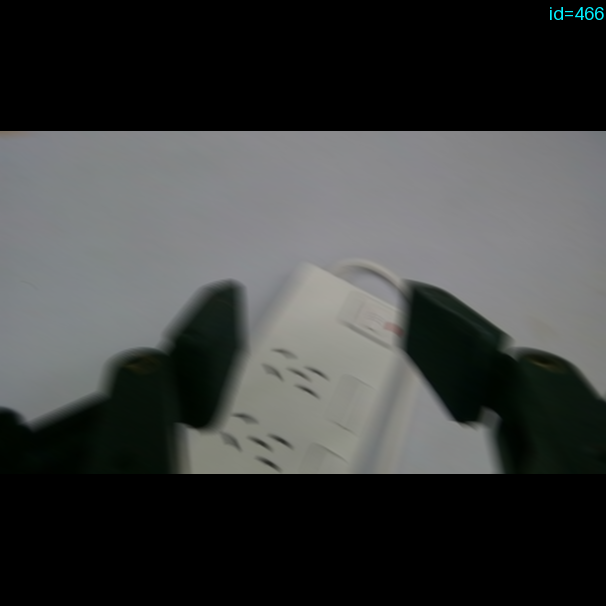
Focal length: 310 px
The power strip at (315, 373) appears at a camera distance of 7 inches.
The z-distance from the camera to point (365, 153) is 13 inches.
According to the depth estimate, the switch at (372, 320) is 8 inches from the camera.
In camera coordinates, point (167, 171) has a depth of 11 inches.
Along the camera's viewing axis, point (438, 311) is 4 inches out.
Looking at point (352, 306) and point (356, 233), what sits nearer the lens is point (352, 306).
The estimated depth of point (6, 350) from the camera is 8 inches.
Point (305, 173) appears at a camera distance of 12 inches.
